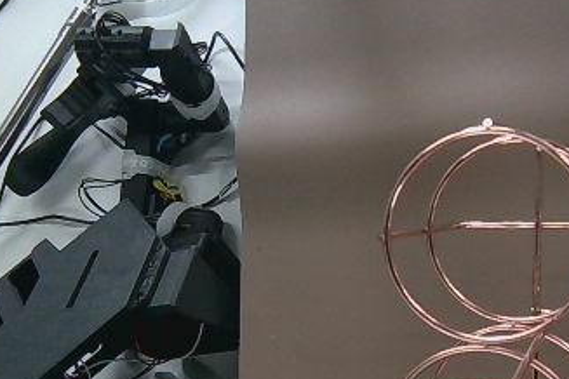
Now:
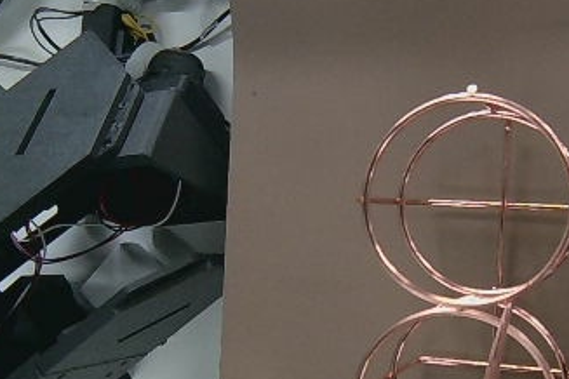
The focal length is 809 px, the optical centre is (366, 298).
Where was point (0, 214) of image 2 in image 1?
[54, 359]
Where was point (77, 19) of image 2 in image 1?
[117, 187]
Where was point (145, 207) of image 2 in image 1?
[173, 343]
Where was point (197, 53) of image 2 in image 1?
[216, 208]
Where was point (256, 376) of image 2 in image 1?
out of view
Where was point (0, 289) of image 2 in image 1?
out of view
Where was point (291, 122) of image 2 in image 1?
[291, 270]
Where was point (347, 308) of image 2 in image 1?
out of view
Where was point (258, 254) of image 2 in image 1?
out of view
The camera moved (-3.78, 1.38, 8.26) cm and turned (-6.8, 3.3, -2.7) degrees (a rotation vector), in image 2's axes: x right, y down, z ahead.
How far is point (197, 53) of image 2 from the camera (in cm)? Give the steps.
In image 1: (216, 208)
Lens distortion: small
Corrected for the turn = (216, 208) rotated by (6.8, -3.3, 2.7) degrees = (170, 99)
Parallax in y = 99 − 53 = 46 px
Pixels from centre = 99 − 298 = -199 px
Depth = (focal length × move down − pixels from centre × move ahead) / parallax = (809 × 1.38 − (-199) × 8.26) / 46 = (1116.42 − (-1643.74)) / 46 = 2760.16 / 46 = 60.0 cm
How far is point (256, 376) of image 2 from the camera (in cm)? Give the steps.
In image 1: out of view, so can't triangulate
Estimated depth ≈ 48.1 cm
